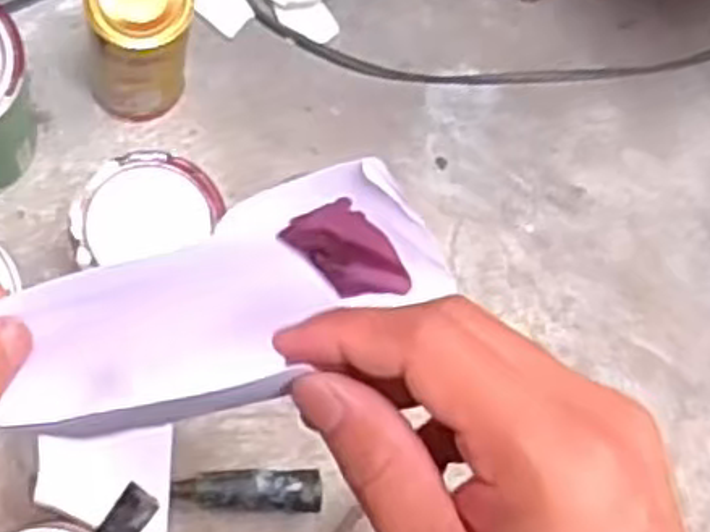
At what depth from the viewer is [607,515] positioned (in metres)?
0.250

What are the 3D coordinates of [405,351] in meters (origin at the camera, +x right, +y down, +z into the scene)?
(0.011, 0.021, 0.258)

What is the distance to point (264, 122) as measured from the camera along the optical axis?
77.7 centimetres

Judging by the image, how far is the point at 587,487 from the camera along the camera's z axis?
0.248m

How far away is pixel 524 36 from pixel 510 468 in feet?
2.085

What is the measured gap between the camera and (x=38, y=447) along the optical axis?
0.667 meters

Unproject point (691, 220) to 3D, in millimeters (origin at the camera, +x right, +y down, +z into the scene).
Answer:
(237, -35, 829)

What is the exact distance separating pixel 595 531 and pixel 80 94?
0.598 meters

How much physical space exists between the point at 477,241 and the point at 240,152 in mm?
186

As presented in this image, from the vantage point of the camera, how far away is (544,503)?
24.3 cm

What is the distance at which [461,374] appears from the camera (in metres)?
0.253

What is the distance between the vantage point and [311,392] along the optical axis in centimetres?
27.7

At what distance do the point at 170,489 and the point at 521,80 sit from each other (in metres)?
0.408

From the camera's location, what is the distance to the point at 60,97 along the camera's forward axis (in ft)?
2.453

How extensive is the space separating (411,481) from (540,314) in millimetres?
530

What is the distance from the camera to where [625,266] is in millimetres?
811

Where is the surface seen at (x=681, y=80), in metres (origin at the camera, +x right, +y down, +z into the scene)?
(0.241, -0.144, 0.860)
